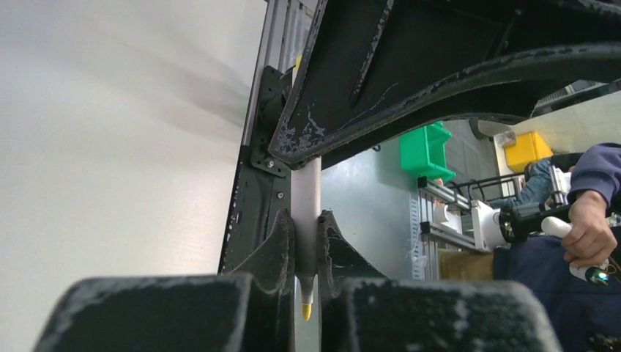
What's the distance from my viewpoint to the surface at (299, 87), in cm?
roughly 11.8 cm
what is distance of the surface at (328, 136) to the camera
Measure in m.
roughly 0.116 m
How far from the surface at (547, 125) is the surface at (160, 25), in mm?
roughly 4392 mm
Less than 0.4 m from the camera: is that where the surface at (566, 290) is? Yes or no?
no
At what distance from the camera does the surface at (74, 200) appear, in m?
roughly 0.336 m
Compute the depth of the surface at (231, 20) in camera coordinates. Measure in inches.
roughly 21.3 in
